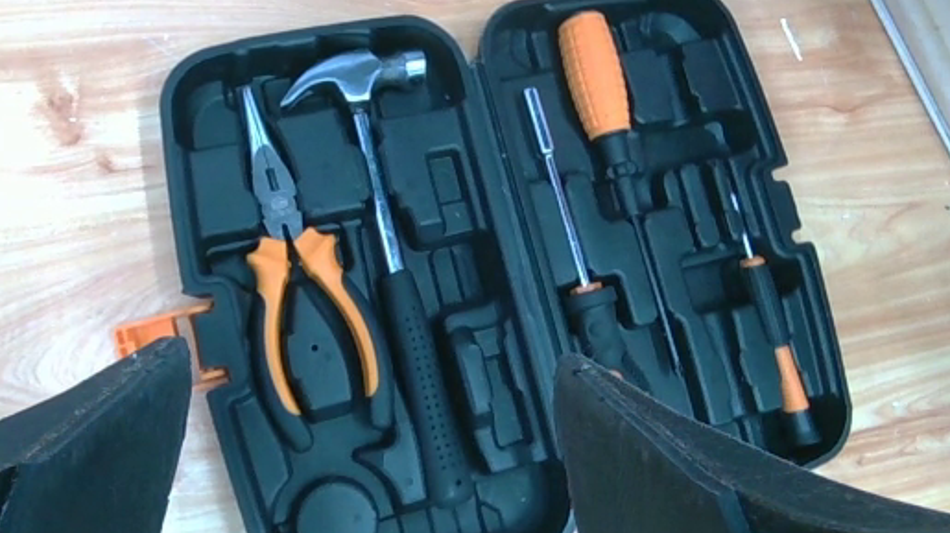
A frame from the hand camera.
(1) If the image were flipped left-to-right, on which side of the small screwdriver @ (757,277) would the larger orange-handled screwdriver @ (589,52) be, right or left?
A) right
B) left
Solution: A) right
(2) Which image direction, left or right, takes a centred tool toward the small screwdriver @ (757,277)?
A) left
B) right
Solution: B) right
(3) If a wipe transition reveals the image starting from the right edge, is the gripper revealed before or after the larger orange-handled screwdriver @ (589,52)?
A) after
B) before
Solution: A) after
